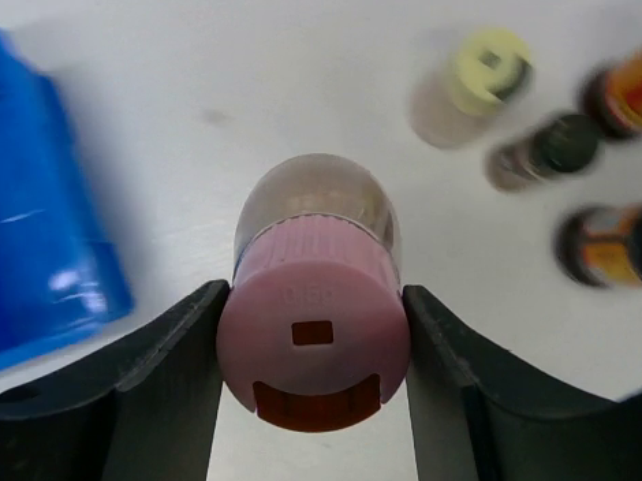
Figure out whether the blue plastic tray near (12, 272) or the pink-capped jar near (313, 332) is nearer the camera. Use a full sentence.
For the pink-capped jar near (313, 332) versus the blue plastic tray near (12, 272), closer to the camera is the pink-capped jar.

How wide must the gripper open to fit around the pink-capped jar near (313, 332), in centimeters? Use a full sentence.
The pink-capped jar near (313, 332) is approximately 3.8 centimeters in width.

